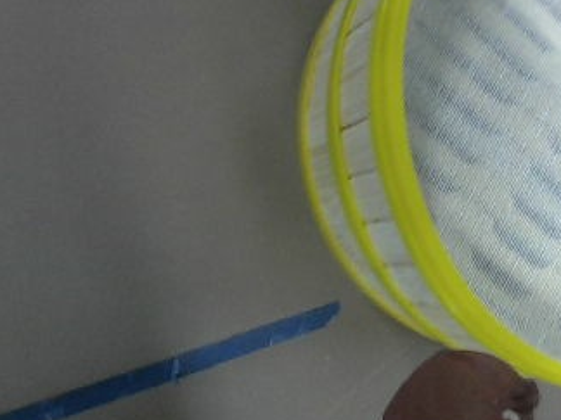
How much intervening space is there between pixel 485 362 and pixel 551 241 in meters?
0.174

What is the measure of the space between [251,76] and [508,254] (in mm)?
146

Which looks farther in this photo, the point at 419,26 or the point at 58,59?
the point at 58,59

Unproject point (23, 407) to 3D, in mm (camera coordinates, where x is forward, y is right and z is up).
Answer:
(356, -108, -84)

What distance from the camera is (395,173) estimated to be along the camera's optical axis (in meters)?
0.256

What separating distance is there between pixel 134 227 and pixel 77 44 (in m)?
0.082

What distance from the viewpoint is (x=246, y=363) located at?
14.73 inches

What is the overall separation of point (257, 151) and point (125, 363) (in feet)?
0.365

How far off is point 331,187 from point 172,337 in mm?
113

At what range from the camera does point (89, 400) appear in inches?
14.20

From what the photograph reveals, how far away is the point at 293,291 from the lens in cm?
37.9

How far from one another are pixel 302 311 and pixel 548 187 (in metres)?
0.131

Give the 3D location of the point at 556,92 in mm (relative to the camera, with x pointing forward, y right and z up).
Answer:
(312, 110, 48)

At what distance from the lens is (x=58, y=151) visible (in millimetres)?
359

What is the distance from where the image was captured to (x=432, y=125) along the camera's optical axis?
302mm

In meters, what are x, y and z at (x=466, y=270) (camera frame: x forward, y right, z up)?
(0.303, 0.071, -0.023)

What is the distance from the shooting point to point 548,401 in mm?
406

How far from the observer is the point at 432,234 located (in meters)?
0.258

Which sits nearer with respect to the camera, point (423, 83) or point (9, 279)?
point (423, 83)

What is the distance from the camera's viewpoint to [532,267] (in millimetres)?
308

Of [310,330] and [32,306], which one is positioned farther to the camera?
[310,330]

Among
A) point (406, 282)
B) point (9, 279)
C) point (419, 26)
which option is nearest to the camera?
point (406, 282)

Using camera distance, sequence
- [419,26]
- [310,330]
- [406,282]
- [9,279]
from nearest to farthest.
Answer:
1. [406,282]
2. [419,26]
3. [9,279]
4. [310,330]
